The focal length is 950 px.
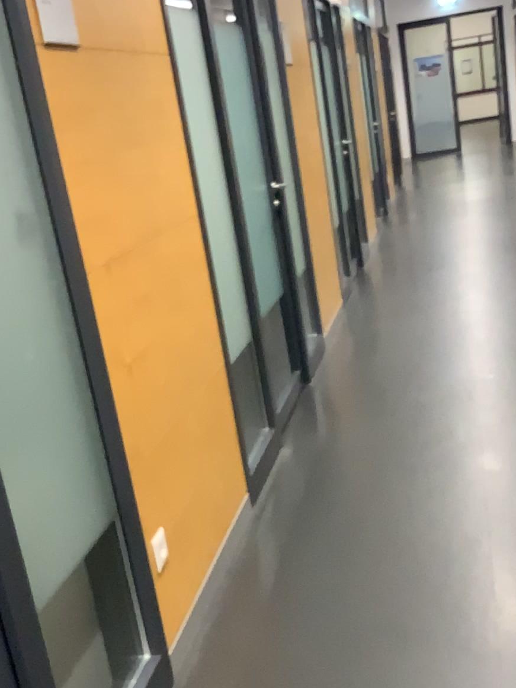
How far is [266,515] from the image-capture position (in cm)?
338

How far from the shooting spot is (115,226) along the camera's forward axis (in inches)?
93.1

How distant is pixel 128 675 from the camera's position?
2.40 meters

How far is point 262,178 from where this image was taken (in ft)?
14.1

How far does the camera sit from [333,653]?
2.46m

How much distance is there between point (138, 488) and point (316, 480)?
1.45 meters

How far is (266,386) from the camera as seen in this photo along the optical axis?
389 cm

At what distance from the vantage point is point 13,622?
1.68 meters

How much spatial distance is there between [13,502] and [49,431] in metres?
0.25

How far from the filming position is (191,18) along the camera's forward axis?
3.34m

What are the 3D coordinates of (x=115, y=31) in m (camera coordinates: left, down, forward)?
(0.36, -0.80, 2.50)

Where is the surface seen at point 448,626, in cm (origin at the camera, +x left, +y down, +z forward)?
(-51, 75, 248)

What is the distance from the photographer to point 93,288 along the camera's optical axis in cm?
221

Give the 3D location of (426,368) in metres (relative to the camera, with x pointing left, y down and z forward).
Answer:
(-0.85, 0.13, 4.77)

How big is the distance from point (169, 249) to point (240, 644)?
1113 millimetres
